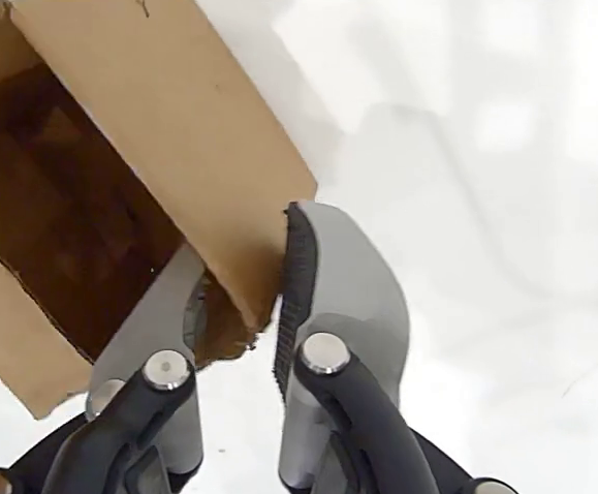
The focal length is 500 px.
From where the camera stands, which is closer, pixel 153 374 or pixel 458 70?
pixel 153 374

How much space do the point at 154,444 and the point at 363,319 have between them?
0.040 metres

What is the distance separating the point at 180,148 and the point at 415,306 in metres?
0.116

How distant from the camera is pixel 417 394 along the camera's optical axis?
21.8cm

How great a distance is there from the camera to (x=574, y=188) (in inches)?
6.28

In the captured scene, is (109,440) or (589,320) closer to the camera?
(109,440)

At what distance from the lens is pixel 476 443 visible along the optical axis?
229 mm

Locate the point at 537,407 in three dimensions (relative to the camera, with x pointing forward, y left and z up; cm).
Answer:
(21.1, -9.6, -6.8)

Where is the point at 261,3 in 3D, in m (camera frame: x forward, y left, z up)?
(0.143, 0.013, 0.071)

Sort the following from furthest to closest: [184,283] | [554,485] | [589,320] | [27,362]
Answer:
1. [554,485]
2. [589,320]
3. [27,362]
4. [184,283]

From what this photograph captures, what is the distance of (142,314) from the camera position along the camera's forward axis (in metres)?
0.099

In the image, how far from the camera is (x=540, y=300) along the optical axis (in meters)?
0.183

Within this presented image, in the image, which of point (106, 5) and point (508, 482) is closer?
point (106, 5)

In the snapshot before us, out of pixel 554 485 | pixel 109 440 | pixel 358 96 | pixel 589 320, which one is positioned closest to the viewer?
pixel 109 440

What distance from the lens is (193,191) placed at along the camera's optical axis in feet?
0.364

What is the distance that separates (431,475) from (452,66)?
0.379 ft

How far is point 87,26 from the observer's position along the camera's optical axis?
0.338ft

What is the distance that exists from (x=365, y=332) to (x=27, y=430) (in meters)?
0.290

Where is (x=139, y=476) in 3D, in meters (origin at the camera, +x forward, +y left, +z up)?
(0.074, 0.026, -0.036)

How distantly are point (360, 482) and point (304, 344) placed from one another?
0.072ft

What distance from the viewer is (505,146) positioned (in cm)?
15.6

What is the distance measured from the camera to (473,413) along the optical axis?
219 mm

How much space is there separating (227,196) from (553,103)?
0.327 ft
